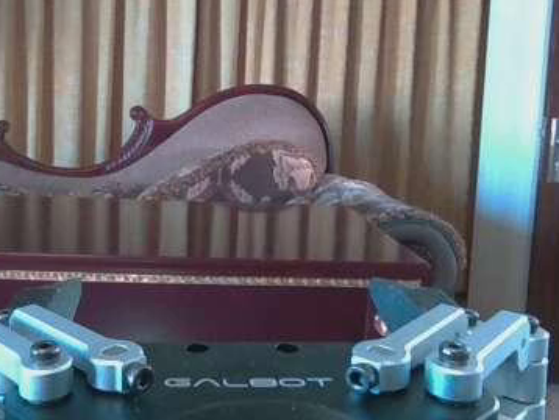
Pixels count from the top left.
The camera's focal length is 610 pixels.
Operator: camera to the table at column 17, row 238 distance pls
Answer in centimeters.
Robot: 96.1 centimeters from the camera.
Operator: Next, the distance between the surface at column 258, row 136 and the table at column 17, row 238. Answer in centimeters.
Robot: approx 157.0 centimeters
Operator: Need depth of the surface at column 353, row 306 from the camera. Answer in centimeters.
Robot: Somewhere near 99.5 centimeters.
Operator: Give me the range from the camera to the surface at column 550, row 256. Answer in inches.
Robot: It's about 96.2 inches away.
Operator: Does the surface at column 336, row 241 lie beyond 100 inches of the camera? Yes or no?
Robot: No
